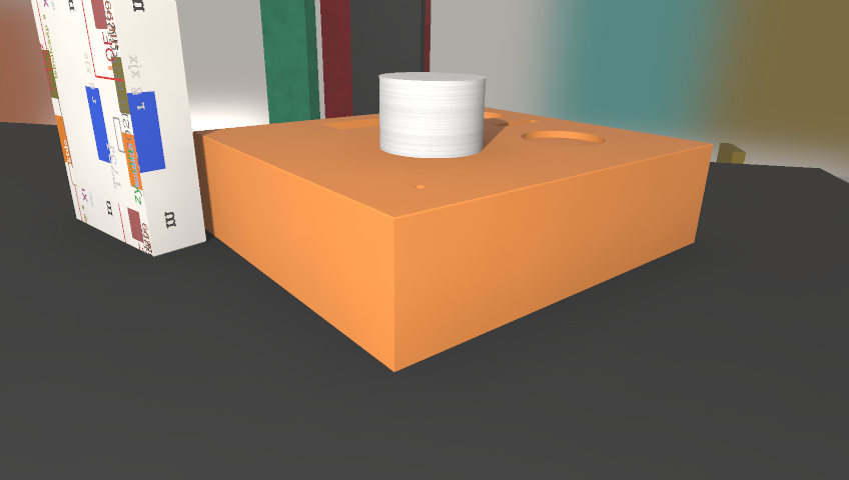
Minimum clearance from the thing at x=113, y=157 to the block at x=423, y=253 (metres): 0.007m
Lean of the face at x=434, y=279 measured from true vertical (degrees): 0 deg
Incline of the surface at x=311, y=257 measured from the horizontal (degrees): 90 deg
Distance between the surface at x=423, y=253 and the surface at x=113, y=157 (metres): 0.198m
